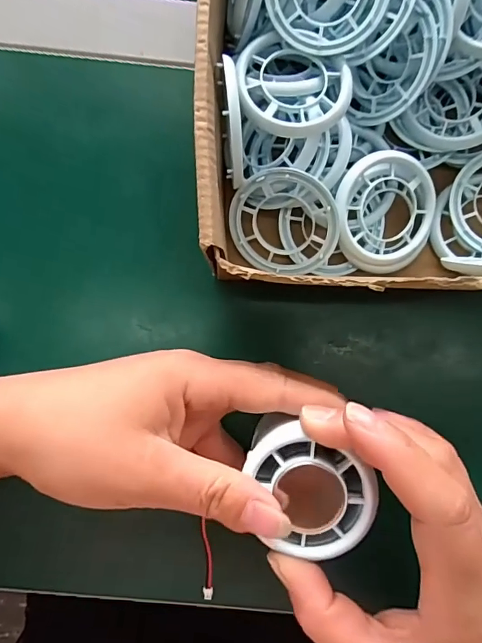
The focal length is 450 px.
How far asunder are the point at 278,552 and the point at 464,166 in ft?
0.71

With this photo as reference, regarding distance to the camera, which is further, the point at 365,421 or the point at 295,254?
the point at 295,254

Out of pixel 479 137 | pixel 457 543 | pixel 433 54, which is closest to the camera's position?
pixel 457 543

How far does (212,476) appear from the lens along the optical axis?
0.588 ft

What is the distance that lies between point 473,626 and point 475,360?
14.0cm

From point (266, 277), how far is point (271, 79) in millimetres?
106

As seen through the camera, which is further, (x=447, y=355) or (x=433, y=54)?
(x=447, y=355)

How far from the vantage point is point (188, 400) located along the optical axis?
0.626 ft

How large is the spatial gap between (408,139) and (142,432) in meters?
0.20

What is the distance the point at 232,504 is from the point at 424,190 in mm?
184

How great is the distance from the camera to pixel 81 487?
169 mm

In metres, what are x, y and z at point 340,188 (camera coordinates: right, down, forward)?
(0.050, -0.067, 0.227)

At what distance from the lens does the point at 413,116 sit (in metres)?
0.24

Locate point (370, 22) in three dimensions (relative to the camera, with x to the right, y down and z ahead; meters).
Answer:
(0.061, -0.140, 0.210)

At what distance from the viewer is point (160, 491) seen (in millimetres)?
172

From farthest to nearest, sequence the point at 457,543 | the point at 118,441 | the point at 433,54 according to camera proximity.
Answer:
the point at 433,54 > the point at 118,441 > the point at 457,543

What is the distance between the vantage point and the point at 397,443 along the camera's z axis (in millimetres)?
154

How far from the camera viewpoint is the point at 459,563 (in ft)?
0.49

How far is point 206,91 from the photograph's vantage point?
7.36 inches

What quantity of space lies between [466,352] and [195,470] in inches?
6.66

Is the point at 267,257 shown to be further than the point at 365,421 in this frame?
Yes

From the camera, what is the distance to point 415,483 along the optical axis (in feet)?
0.49

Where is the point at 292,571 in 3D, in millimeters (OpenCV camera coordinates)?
(21, 104, 186)
